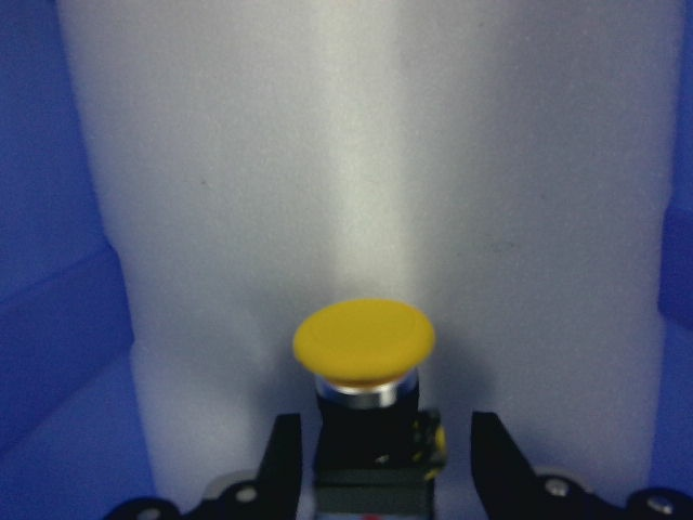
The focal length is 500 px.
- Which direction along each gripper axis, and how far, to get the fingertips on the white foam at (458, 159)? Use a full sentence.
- Reaching the white foam means the fingers travel 21 millimetres right, 88 millimetres up and 1 millimetre back.
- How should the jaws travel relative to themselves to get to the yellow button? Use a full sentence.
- Along the gripper's own axes, the yellow button is offset from the fingertips by 9 millimetres left, 37 millimetres up and 17 millimetres back.
